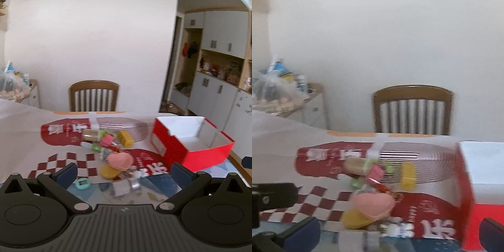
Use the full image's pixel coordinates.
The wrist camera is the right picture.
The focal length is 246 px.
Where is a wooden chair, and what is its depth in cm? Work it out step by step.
Pixel: (413, 110)
Edge pixels: (372, 108), (452, 111)
Apparent size = √((452 - 372)² + (111 - 108)²) = 80 px
Physical size ≈ 45.0 cm
Distance = focal length · physical size / apparent size = 246 · 45.0 / 80 = 138.4 cm
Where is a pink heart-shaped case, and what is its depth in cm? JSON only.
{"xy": [373, 204], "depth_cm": 45.0}
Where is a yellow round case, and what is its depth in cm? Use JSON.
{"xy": [355, 219], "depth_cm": 44.8}
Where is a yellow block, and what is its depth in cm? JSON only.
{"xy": [408, 176], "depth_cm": 53.6}
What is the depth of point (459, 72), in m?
1.29
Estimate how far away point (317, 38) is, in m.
1.25
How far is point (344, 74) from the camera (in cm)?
135.1
